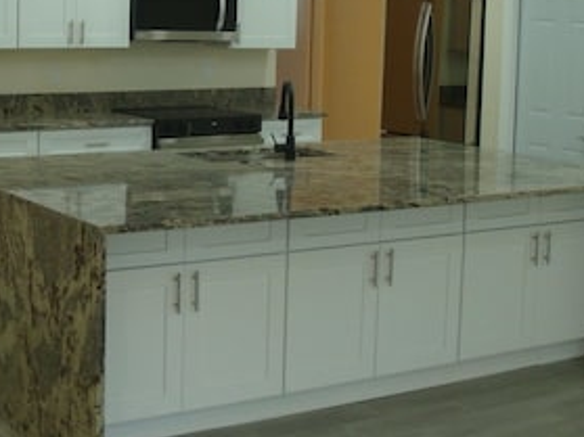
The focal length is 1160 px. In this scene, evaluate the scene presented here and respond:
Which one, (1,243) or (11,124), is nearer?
(1,243)

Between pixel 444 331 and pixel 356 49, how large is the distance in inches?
222

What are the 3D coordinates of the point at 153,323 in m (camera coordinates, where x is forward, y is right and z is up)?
(4.07, -0.49, -0.37)

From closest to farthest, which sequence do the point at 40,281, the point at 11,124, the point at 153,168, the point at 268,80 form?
the point at 40,281, the point at 153,168, the point at 11,124, the point at 268,80

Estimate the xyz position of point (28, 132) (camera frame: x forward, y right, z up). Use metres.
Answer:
(6.74, -1.56, 0.51)

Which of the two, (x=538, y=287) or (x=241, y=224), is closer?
(x=241, y=224)

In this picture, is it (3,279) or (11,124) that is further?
(11,124)

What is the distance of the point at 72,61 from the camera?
24.5ft

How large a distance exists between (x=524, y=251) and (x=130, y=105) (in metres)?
3.45

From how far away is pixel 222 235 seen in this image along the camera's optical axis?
4182 mm

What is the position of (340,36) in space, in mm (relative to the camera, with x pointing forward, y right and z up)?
(10330, 432, 1632)

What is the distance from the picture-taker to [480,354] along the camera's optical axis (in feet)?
16.7

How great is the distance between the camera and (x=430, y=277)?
15.8 feet

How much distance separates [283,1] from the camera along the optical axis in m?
7.87

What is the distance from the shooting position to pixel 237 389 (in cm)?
434

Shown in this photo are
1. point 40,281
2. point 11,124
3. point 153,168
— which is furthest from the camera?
point 11,124

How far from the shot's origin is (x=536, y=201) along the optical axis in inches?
204

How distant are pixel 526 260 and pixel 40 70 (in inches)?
143

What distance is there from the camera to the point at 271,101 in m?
8.40

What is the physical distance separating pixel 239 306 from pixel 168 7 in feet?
11.4

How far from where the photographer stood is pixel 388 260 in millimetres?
4677

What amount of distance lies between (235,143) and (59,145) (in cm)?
114

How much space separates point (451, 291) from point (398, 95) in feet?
12.1
